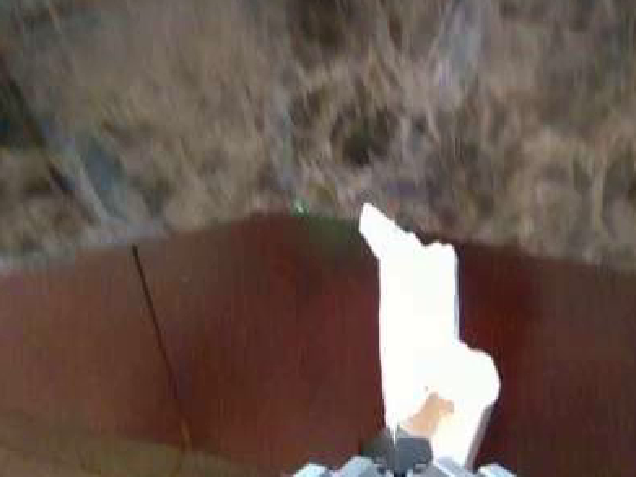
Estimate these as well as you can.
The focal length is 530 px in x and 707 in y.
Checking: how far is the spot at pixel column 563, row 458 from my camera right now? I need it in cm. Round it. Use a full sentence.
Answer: Seen from the camera, the spot at pixel column 563, row 458 lies at a depth of 52 centimetres.
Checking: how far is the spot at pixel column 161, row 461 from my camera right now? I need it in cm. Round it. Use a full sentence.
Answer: Seen from the camera, the spot at pixel column 161, row 461 lies at a depth of 90 centimetres.
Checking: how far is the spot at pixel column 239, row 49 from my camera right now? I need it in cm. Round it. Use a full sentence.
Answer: Seen from the camera, the spot at pixel column 239, row 49 lies at a depth of 34 centimetres.
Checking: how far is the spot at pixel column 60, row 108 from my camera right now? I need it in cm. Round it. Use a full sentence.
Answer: Seen from the camera, the spot at pixel column 60, row 108 lies at a depth of 36 centimetres.
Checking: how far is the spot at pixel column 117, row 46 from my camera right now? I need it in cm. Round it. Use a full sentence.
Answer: Seen from the camera, the spot at pixel column 117, row 46 lies at a depth of 34 centimetres.
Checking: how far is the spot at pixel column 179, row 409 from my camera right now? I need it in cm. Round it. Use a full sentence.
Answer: Seen from the camera, the spot at pixel column 179, row 409 lies at a depth of 66 centimetres.
